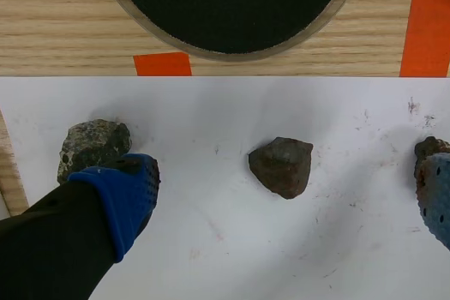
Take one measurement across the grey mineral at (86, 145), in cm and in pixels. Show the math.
Actual size ≈ 2.6 cm
Edge pixels: (60, 157), (127, 128)
Apparent size = √((127 - 60)² + (157 - 128)²) = 73 px
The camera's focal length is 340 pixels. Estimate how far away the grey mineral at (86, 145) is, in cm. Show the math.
Distance = focal length × actual size / apparent size = 340 × 2.6 / 73 = 12.1 cm
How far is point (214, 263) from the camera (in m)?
0.164
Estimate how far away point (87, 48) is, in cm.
12.0
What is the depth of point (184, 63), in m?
0.124
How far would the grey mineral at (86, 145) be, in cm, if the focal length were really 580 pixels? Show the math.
Distance = focal length × actual size / apparent size = 580 × 2.6 / 73 = 20.7 cm
